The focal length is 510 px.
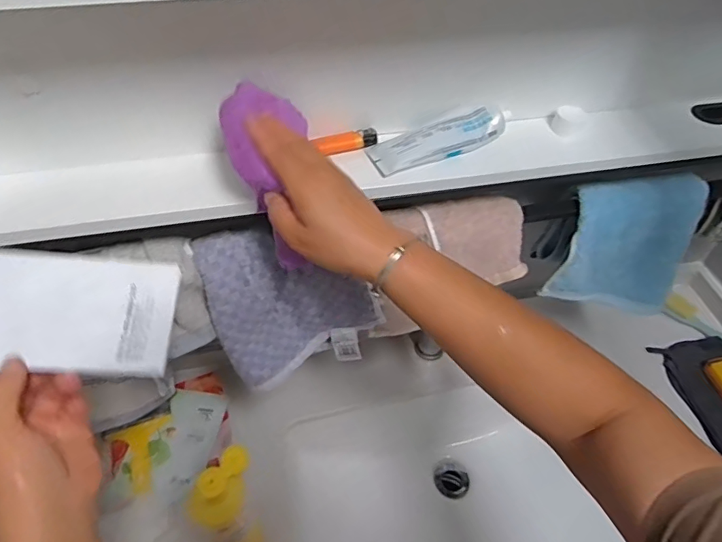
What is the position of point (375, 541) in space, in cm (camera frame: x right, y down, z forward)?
(2.4, 43.2, 81.2)

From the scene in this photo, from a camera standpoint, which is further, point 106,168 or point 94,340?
point 106,168

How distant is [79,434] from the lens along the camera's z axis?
35.7 cm

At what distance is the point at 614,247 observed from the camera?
23.30 inches

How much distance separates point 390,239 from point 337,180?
0.215 feet

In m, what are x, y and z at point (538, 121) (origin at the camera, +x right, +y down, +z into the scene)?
(0.202, -0.170, 0.572)

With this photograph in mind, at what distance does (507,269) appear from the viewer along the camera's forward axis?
1.810 ft

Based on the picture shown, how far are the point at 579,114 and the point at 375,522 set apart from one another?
67.5cm

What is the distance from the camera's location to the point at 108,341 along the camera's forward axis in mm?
370

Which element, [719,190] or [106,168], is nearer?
[106,168]

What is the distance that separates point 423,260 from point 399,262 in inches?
0.78

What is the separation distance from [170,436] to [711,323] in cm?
89.8

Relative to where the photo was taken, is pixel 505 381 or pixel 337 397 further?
pixel 337 397

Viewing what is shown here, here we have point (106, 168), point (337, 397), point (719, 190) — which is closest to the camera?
point (106, 168)

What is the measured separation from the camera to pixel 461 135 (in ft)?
1.706

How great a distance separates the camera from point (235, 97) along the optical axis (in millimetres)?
439

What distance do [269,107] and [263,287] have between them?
18.0 cm

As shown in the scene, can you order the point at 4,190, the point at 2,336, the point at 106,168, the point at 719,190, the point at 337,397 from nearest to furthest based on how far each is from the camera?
the point at 2,336
the point at 4,190
the point at 106,168
the point at 719,190
the point at 337,397

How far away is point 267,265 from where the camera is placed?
0.520 m

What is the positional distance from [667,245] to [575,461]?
0.349 m

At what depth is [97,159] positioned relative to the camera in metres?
0.547

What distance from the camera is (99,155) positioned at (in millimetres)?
547

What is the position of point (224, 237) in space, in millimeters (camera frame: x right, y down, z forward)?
(-139, -34, 520)
